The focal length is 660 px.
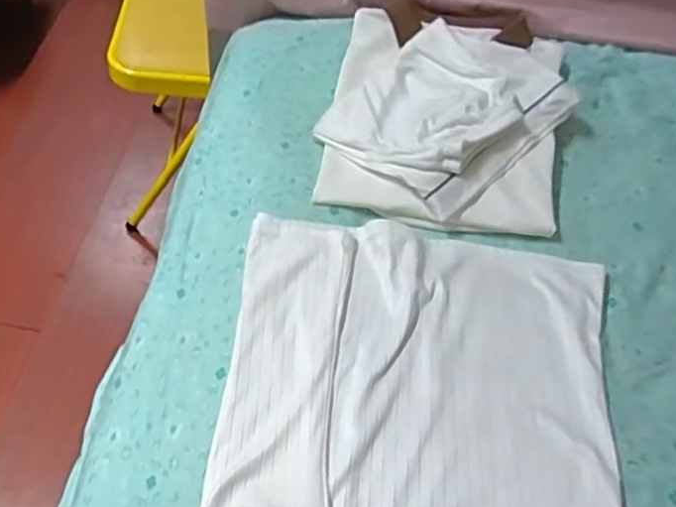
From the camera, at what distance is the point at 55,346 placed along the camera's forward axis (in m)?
1.301

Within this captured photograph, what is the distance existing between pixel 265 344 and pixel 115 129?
4.193 feet

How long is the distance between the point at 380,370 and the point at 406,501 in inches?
4.94

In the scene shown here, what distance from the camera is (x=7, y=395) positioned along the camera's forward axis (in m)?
1.222

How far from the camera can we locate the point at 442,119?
0.806m

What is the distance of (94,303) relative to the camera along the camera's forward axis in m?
1.383

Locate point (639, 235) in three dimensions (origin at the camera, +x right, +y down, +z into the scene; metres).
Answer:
(0.343, -0.019, 0.796)

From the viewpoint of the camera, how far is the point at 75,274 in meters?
1.430

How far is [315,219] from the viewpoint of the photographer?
2.494 feet

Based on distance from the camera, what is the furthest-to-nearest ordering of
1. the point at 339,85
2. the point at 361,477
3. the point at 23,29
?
1. the point at 23,29
2. the point at 339,85
3. the point at 361,477

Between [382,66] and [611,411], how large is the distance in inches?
19.43

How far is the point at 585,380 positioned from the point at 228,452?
349mm

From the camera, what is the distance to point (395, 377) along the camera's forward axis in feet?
2.088

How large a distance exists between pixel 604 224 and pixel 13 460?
1055mm

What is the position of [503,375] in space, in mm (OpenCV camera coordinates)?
(158, 119, 651)

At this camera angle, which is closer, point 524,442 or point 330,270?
point 524,442

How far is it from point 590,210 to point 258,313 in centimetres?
42.1

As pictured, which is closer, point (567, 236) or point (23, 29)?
point (567, 236)

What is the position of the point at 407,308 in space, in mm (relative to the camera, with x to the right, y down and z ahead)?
(71, 56, 685)

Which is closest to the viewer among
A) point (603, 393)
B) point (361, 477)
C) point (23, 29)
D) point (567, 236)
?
point (361, 477)

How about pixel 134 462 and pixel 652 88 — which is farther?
pixel 652 88

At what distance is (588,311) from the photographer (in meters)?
0.703

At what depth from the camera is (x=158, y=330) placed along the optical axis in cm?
68.0
